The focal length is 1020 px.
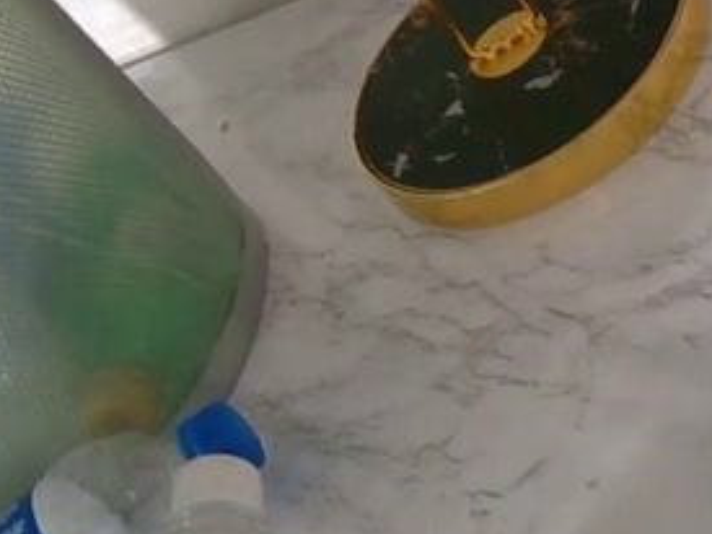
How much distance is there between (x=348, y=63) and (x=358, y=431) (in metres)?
0.23

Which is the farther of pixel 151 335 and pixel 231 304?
pixel 231 304

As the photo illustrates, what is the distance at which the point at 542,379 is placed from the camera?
1.101ft

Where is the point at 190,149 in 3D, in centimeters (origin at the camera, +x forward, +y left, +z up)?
(46.7, 7.1, 5.0)

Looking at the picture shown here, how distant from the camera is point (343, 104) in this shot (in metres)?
0.51

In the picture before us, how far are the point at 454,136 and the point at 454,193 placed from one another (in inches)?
1.22

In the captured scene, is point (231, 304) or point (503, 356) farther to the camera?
point (231, 304)

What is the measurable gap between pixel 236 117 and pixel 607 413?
0.32 m

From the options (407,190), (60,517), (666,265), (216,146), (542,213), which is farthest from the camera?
(216,146)

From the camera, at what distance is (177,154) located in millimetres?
450

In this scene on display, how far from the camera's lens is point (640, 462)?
0.963ft

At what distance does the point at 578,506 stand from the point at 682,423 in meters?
0.04

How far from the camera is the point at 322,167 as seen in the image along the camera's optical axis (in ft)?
1.61

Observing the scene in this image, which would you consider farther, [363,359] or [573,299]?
[363,359]

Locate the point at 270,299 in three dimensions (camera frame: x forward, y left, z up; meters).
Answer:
(0.455, 0.037, -0.015)

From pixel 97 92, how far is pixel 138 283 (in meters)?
0.07

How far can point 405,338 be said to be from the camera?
388mm

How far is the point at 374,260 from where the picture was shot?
0.43 metres

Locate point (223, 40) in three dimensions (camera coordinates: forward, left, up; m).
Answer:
(0.636, 0.076, 0.132)

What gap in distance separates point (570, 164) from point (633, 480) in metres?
0.13

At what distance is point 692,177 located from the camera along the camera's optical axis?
34.9 centimetres

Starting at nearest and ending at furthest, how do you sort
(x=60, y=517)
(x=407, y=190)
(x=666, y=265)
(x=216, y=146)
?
(x=666, y=265) < (x=60, y=517) < (x=407, y=190) < (x=216, y=146)

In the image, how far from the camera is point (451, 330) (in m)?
0.38
